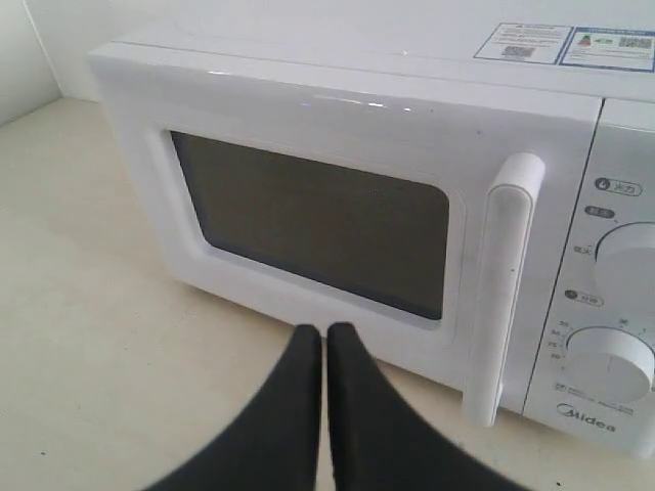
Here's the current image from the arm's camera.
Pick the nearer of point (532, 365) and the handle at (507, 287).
Going with the handle at (507, 287).
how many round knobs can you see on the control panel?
two knobs
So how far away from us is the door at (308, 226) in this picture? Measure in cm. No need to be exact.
Estimated at 37 centimetres.
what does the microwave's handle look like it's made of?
it looks like it's made of glossy plastic.
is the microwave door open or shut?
the microwave door is shut.
